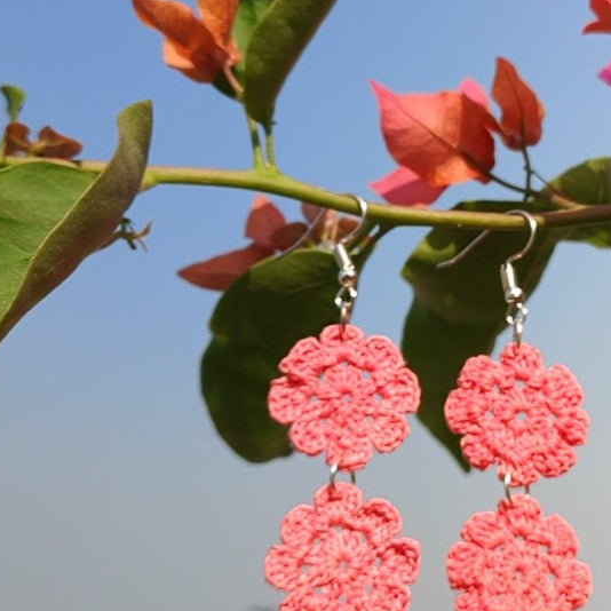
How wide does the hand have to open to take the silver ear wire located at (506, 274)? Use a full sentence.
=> Measured across, the silver ear wire located at (506, 274) comes to 15 millimetres.
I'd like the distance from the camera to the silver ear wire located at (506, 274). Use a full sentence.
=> Relative to the camera, the silver ear wire located at (506, 274) sits at a depth of 337 millimetres.
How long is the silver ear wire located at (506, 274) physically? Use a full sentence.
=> Measured end to end, the silver ear wire located at (506, 274) is approximately 25 millimetres.
